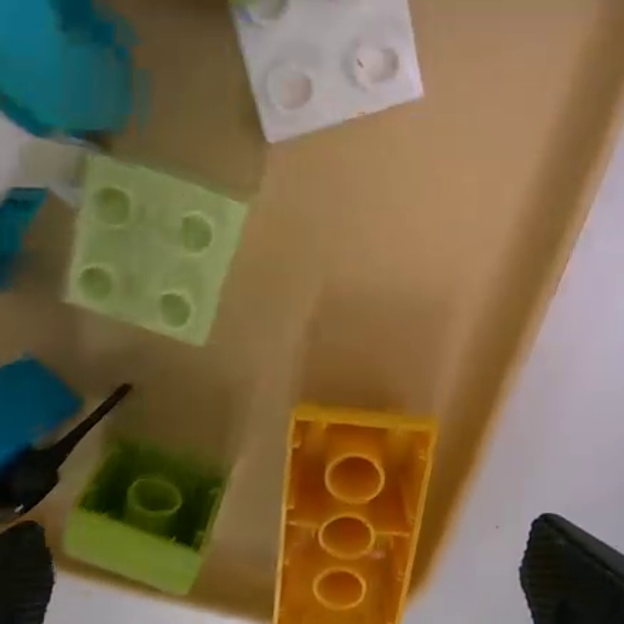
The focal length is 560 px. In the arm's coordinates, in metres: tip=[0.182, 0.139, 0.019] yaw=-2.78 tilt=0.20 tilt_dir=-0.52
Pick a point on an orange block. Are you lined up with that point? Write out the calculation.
Orange block: pixel (348, 532)
Going straight down, the gripper lands at: (306, 455)
Error right in the image: about 0.010 m
Error up in the image: about -0.020 m
Image right, in the arm's axes = (cos(yaw), sin(yaw)) = (cos(-2.78), sin(-2.78)) = (-0.935, -0.354)
Image up, in the arm's axes = (-sin(yaw), cos(yaw)) = (0.354, -0.935)
Move = error right * image right + error up * image up = 0.010 * (-0.935, -0.354) + (-0.020) * (0.354, -0.935) = (-0.016, 0.015) m
New position = tip + move = (0.182, 0.139) + (-0.016, 0.015) = (0.166, 0.154) m
Length of the move = sqrt((-0.016)^2 + 0.015^2) = 0.022 m
Lined up (within 0.02 m)? 0.022 >= 0.02, so no
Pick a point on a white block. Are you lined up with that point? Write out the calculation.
White block: pixel (329, 64)
Going straight down, the gripper lands at: (306, 455)
Error right in the image: about 0.003 m
Error up in the image: about 0.081 m
Image right, in the arm's axes = (cos(yaw), sin(yaw)) = (cos(-2.78), sin(-2.78)) = (-0.935, -0.354)
Image up, in the arm's axes = (-sin(yaw), cos(yaw)) = (0.354, -0.935)
Move = error right * image right + error up * image up = 0.003 * (-0.935, -0.354) + 0.081 * (0.354, -0.935) = (0.026, -0.077) m
New position = tip + move = (0.182, 0.139) + (0.026, -0.077) = (0.208, 0.062) m
Length of the move = sqrt(0.026^2 + (-0.077)^2) = 0.081 m
Lined up (within 0.02 m)? 0.081 >= 0.02, so no
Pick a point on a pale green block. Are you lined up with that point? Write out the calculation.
Pale green block: pixel (156, 250)
Going straight down, the gripper lands at: (306, 455)
Error right in the image: about -0.029 m
Error up in the image: about 0.047 m
Image right, in the arm's axes = (cos(yaw), sin(yaw)) = (cos(-2.78), sin(-2.78)) = (-0.935, -0.354)
Image up, in the arm's axes = (-sin(yaw), cos(yaw)) = (0.354, -0.935)
Move = error right * image right + error up * image up = -0.029 * (-0.935, -0.354) + 0.047 * (0.354, -0.935) = (0.044, -0.034) m
New position = tip + move = (0.182, 0.139) + (0.044, -0.034) = (0.226, 0.105) m
Length of the move = sqrt(0.044^2 + (-0.034)^2) = 0.056 m
Lined up (within 0.02 m)? 0.056 >= 0.02, so no
